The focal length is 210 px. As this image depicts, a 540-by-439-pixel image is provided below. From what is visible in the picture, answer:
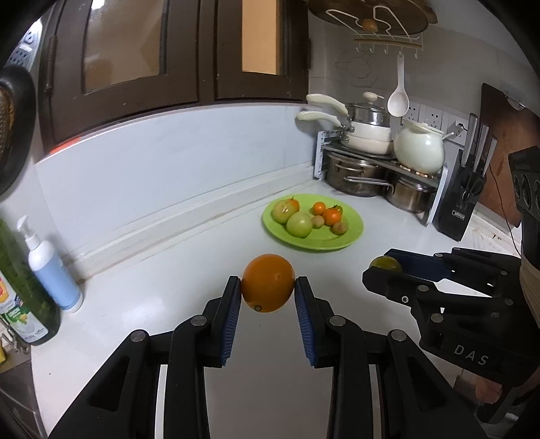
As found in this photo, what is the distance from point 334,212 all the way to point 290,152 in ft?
0.835

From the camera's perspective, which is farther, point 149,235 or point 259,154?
point 259,154

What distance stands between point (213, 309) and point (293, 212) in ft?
1.122

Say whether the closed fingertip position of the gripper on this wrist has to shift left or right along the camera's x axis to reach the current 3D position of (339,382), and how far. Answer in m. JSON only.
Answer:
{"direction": "right", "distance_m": 0.023}

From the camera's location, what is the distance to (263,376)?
196 millimetres

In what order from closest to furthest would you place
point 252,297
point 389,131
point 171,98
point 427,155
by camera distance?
point 252,297 < point 171,98 < point 427,155 < point 389,131

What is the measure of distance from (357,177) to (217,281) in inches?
17.50

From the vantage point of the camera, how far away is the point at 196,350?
64mm

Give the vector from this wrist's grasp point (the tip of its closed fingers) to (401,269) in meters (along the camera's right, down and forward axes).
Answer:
(0.105, -0.004, 0.006)

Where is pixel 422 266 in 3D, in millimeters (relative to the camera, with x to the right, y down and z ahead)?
(117, 28, 124)

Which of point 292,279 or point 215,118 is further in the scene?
point 215,118

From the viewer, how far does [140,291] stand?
0.949 feet

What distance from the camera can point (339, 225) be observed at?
15.91 inches

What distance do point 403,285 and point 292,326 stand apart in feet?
0.603

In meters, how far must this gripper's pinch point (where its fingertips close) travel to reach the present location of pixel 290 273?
0.018

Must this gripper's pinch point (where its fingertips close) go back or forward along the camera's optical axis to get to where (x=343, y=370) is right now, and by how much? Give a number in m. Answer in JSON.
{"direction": "back", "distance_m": 0.078}

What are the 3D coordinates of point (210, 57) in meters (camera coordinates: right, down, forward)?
(-0.133, -0.400, 0.346)

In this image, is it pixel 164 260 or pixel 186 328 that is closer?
pixel 186 328

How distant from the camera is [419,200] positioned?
1.586 ft

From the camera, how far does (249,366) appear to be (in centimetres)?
20.6

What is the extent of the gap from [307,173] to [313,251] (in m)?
0.352

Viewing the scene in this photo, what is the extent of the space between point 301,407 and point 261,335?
4.29 inches

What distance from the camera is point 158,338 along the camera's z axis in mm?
69

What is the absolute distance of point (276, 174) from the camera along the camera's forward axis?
1.878 feet

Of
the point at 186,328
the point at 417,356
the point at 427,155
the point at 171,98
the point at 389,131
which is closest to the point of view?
the point at 417,356

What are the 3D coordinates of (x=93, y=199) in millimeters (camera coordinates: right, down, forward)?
(-314, -54, 275)

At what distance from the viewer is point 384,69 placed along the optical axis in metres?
0.430
